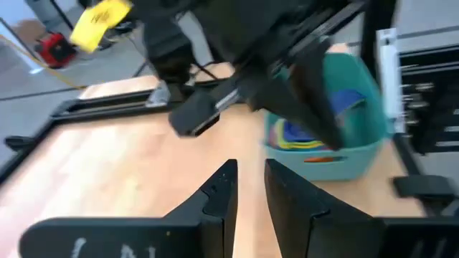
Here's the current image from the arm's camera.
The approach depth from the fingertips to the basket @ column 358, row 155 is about 4.8 inches.
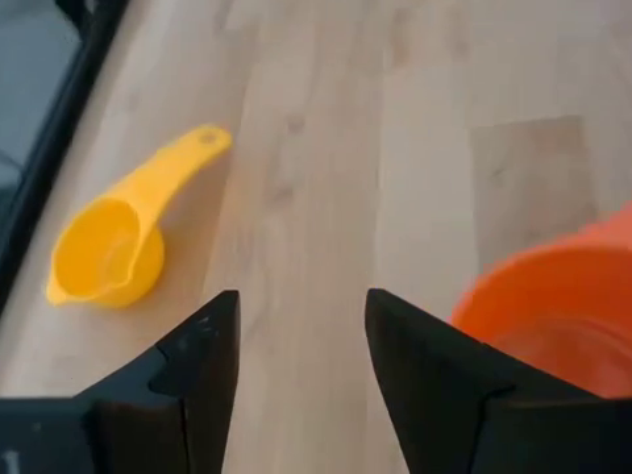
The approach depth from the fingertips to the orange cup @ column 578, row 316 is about 1.9 inches.
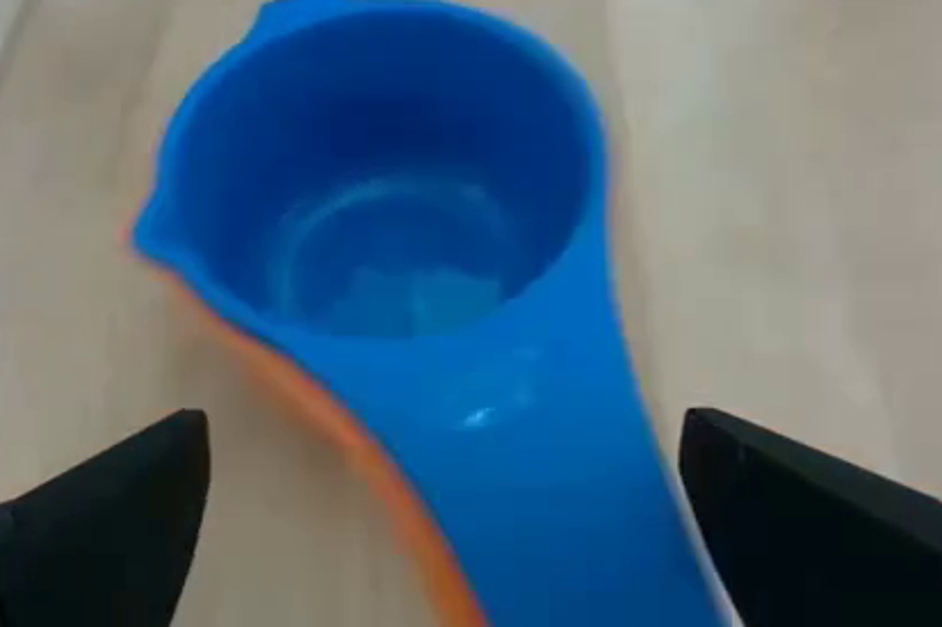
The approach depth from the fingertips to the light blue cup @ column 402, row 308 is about 2.2 inches.
